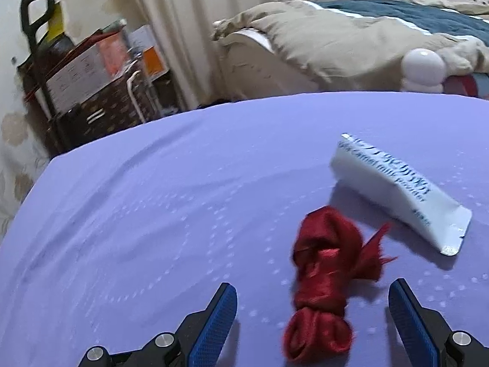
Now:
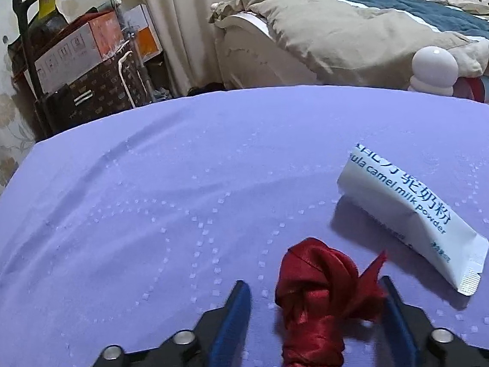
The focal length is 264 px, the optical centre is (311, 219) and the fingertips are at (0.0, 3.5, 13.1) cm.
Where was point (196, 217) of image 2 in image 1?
[212, 206]
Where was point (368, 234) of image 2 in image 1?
[362, 212]
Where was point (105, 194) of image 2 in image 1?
[128, 194]
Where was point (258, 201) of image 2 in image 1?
[265, 190]
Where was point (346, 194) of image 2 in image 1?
[340, 179]
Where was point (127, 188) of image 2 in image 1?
[149, 187]
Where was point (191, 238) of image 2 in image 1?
[208, 223]
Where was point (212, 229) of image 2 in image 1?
[226, 214]
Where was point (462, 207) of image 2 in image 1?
[446, 185]
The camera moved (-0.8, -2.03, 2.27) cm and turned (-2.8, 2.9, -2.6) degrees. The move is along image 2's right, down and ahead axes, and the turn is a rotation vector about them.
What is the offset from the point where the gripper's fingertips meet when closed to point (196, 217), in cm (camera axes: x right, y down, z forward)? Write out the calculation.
Match in image 1: (212, 206)
Lens distortion: small
Corrected for the turn = (212, 206) rotated by (2.8, -2.9, 2.6) degrees = (197, 188)
Disparity in y = 188 − 217 = -29 px
Pixels from centre = 188 − 219 = -31 px
Depth = (focal length × move down − pixels from centre × move ahead) ÷ disparity = (264 × (-2.03) − (-31) × 2.27) ÷ (-29) = (-535.92 − (-70.37)) ÷ (-29) = -465.55 ÷ (-29) = 16.1 cm
Right of the camera ≈ -7.6 cm
Down from the camera ≈ -0.2 cm
Offset = (right, down, depth) − fingertips = (-7.6, -0.2, 16.1) − (0.0, 3.5, 13.1) = (-7.6, -3.7, 3.0) cm
Would the fingertips close on that exact spot? no
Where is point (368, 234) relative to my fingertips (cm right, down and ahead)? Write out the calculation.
Match in image 1: (362, 212)
Lens distortion: small
Corrected for the turn = (362, 212) rotated by (2.8, -2.9, 2.6) degrees = (349, 201)
Disparity in y = 201 − 234 = -33 px
Pixels from centre = 201 − 219 = -18 px
Depth = (focal length × move down − pixels from centre × move ahead) ÷ disparity = (264 × (-2.03) − (-18) × 2.27) ÷ (-33) = (-535.92 − (-40.86)) ÷ (-33) = -495.06 ÷ (-33) = 15.0 cm
Right of the camera = (x − centre x) × depth ÷ focal length = (368 − 311) × 15.0 ÷ 264 = 3.2 cm
Down from the camera = (y − centre y) × depth ÷ focal length = (234 − 219) × 15.0 ÷ 264 = 0.9 cm
Offset = (right, down, depth) − fingertips = (3.2, 0.9, 15.0) − (0.0, 3.5, 13.1) = (3.2, -2.6, 1.9) cm
Would the fingertips close on that exact spot? no
